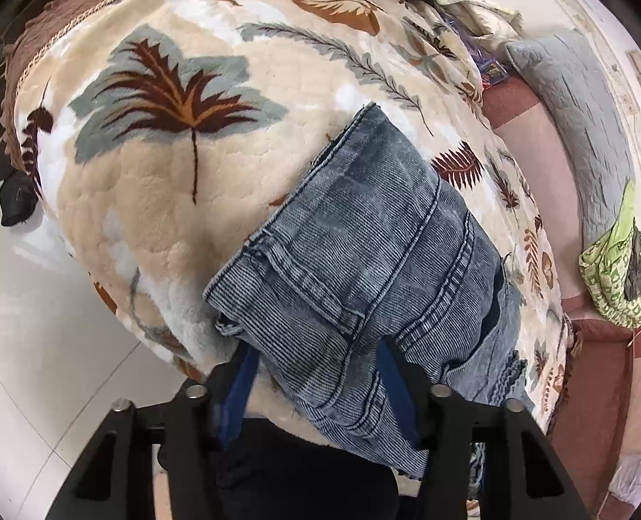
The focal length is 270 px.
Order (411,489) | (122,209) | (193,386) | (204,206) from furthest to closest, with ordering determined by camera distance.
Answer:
(411,489)
(204,206)
(122,209)
(193,386)

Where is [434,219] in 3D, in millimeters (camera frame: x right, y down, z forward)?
(68, -24, 146)

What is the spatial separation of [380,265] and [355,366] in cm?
5.1

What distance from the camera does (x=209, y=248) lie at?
0.407 feet

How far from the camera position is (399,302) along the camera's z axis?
131 millimetres

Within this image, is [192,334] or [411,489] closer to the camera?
[192,334]

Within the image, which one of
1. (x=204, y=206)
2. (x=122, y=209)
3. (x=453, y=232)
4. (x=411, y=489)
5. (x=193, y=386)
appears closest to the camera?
(x=193, y=386)

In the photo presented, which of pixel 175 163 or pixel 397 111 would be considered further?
pixel 397 111

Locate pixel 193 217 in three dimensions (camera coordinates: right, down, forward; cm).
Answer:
(-6.3, -2.2, 12.0)

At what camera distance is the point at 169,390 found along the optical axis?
427 mm

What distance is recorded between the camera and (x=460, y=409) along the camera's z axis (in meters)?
0.061

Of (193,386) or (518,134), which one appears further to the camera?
(518,134)

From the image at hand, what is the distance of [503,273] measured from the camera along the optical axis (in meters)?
0.175

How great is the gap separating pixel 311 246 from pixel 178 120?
10.5 centimetres

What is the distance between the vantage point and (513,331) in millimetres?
252

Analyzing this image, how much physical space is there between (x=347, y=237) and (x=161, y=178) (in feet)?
0.319

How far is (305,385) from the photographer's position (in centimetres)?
10.6

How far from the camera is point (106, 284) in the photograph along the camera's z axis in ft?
0.389

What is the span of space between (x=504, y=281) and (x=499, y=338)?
91mm

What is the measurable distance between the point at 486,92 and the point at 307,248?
0.707 metres

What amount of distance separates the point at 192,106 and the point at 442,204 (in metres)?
0.166

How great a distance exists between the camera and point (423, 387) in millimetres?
75

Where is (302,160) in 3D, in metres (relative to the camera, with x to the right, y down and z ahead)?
(-0.011, -0.063, 0.160)
